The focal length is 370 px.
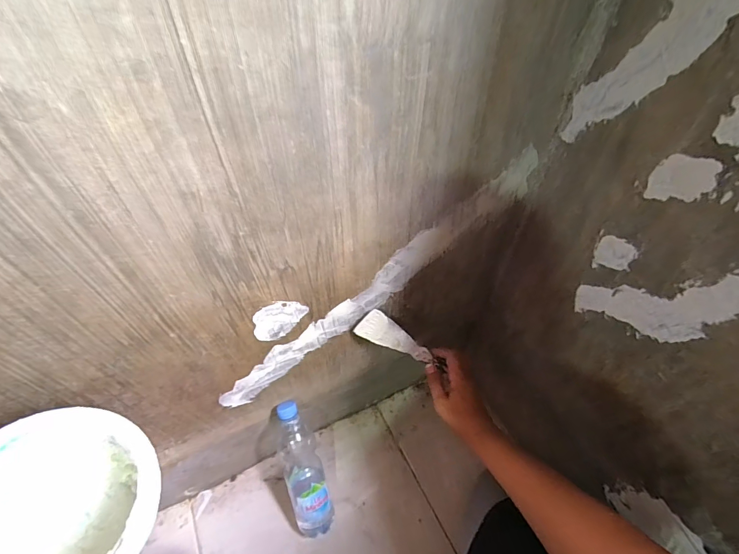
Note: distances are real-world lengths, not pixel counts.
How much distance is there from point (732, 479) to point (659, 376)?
118 mm

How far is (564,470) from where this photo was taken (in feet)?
2.14

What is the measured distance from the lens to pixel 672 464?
0.47 metres

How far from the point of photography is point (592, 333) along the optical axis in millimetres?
518

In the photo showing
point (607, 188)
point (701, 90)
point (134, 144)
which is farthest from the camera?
point (607, 188)

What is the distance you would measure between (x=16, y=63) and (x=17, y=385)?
29.4cm

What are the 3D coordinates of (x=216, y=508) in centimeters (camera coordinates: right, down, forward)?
(-28.8, 43.6, 70.0)

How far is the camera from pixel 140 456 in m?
0.31

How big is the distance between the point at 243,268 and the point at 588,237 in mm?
415

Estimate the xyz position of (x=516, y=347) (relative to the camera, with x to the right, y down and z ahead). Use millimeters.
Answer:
(269, 128, 680)

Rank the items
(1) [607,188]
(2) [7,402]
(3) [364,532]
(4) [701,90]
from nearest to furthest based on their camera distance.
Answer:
1. (4) [701,90]
2. (2) [7,402]
3. (1) [607,188]
4. (3) [364,532]

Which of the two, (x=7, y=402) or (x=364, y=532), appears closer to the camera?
(x=7, y=402)

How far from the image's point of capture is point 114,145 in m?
0.25

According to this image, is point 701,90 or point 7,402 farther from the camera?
point 7,402

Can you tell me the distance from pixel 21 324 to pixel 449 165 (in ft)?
1.40

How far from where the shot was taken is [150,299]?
1.154ft

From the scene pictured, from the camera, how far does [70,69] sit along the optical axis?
0.711 feet

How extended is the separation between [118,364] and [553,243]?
55.6 centimetres

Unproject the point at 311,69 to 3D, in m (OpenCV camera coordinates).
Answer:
(-0.044, -0.156, 0.280)

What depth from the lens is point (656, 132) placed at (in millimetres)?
358

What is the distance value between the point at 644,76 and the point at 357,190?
0.960 ft

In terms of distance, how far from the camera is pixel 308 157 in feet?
1.08
